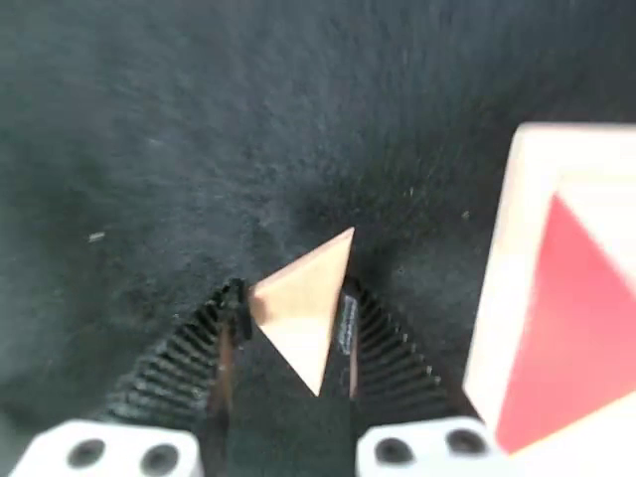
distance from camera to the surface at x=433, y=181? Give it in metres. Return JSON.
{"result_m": 0.137}

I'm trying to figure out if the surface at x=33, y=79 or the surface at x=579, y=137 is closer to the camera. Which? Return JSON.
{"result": "surface at x=579, y=137"}

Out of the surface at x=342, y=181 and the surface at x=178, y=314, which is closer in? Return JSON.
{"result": "surface at x=342, y=181"}

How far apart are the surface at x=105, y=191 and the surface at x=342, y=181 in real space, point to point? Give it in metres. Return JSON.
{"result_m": 0.081}

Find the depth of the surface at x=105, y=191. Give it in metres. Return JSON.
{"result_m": 0.154}

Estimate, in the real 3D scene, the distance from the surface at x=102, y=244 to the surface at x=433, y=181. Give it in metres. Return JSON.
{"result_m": 0.116}

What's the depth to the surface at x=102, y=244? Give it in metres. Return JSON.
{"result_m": 0.161}

